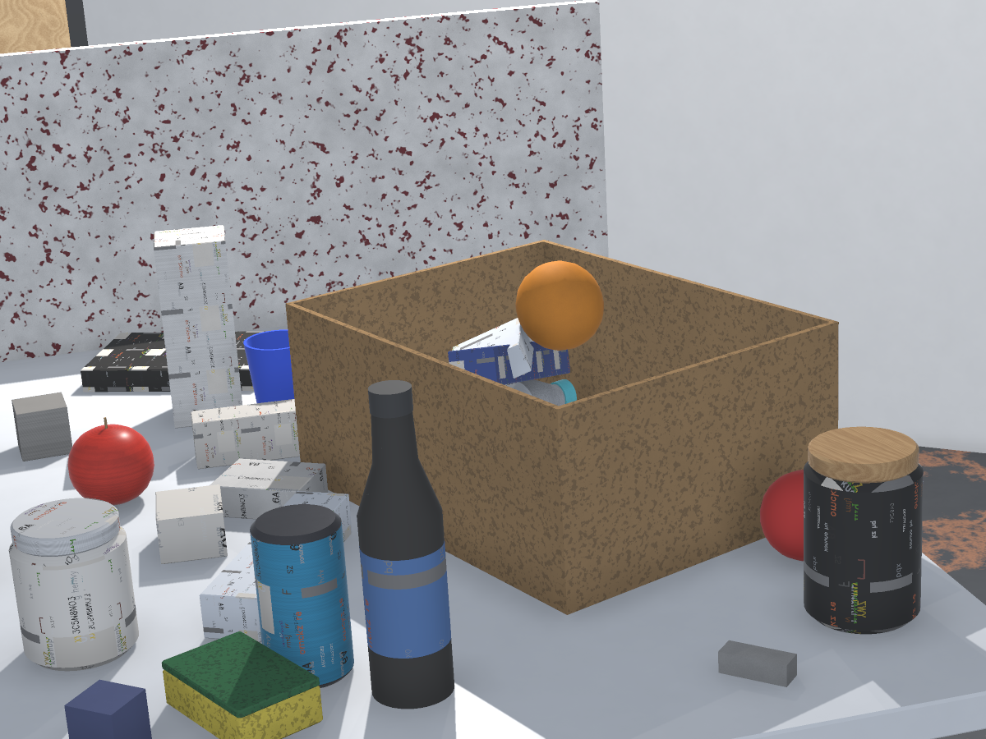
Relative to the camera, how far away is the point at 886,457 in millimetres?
1347

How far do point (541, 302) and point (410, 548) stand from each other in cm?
44.1

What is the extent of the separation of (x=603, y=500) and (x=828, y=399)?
9.78 inches

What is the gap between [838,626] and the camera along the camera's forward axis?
138.1 centimetres

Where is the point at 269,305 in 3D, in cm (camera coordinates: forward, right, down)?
(219.9, -26.5, -7.5)

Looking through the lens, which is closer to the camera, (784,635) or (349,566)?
(784,635)

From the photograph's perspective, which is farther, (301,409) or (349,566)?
(301,409)

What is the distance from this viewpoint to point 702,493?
1499 millimetres

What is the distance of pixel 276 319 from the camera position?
2206 mm

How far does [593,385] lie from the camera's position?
1840 millimetres

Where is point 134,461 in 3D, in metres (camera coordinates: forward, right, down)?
(1.676, -0.324, 0.084)

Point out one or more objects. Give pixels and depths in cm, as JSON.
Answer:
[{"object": "sponge", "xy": [242, 690], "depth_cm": 128.0}, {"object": "box", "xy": [197, 320], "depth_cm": 186.1}]

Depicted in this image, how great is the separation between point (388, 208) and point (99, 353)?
15.08 inches

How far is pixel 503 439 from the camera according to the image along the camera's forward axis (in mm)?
1454

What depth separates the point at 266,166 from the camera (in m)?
2.148

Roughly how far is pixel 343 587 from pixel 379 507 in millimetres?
100

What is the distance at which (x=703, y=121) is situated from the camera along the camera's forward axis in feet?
13.551

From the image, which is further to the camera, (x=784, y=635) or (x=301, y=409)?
(x=301, y=409)
